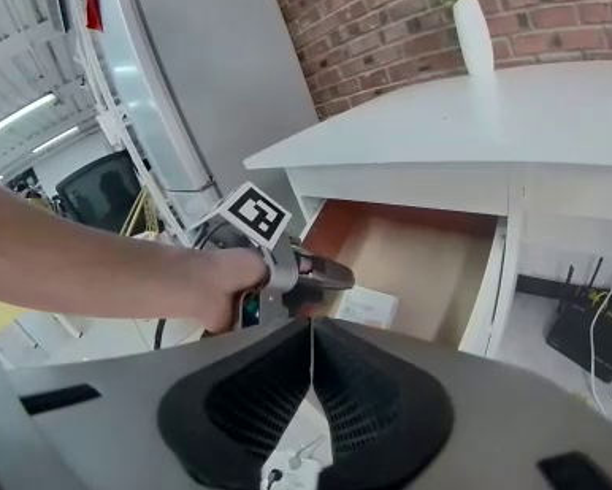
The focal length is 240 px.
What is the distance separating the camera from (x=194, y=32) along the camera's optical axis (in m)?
0.475

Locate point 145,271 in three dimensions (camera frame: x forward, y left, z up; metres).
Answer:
(0.178, 0.130, -0.025)

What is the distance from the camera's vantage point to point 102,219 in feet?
3.759

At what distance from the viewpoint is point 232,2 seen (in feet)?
1.658

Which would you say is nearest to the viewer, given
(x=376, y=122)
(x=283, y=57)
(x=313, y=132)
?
(x=376, y=122)

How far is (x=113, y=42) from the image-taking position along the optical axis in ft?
1.502

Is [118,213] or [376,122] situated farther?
[118,213]

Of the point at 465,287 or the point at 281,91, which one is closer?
the point at 465,287

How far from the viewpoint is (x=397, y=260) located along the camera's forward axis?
387 mm

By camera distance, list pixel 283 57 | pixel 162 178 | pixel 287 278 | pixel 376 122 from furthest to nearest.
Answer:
pixel 162 178 > pixel 283 57 > pixel 376 122 > pixel 287 278

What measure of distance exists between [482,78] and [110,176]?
5.535 feet

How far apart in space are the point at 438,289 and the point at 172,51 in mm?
790

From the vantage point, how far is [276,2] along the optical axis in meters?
0.598

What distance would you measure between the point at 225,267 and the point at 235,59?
2.244 feet

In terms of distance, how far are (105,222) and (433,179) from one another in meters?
1.594

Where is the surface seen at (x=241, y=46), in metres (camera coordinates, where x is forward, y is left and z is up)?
(0.576, 0.206, 0.597)

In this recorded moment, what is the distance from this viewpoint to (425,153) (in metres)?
0.143

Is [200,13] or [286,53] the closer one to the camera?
[200,13]

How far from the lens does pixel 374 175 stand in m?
0.250

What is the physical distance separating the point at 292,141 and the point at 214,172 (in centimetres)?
36.4

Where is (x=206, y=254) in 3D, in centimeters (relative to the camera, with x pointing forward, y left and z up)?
(21.6, 9.1, -1.0)

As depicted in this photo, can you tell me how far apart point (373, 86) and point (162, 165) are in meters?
0.768

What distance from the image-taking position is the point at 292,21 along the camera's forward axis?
681 mm
